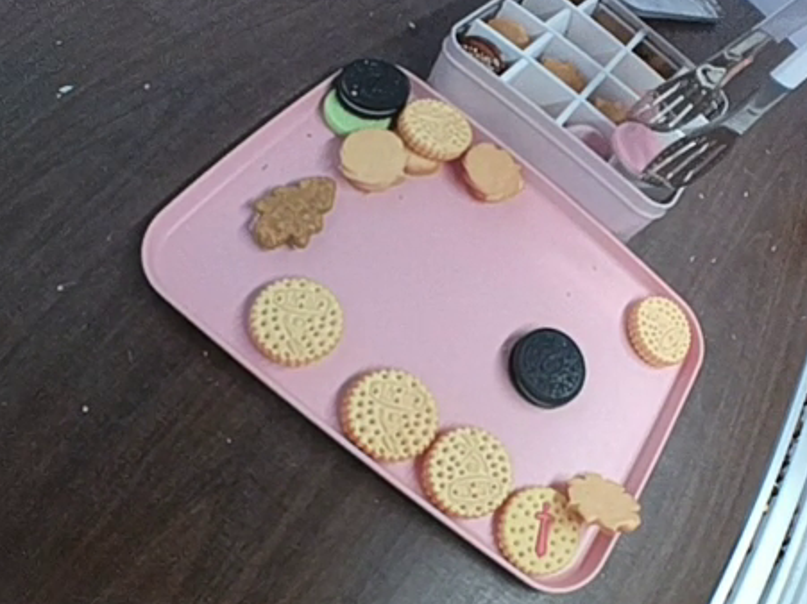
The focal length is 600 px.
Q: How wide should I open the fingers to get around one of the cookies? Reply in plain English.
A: Around 4.8 centimeters across.
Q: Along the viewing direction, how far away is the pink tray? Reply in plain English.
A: I'd estimate 33.5 centimeters.
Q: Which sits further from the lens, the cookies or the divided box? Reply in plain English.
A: That's the divided box.
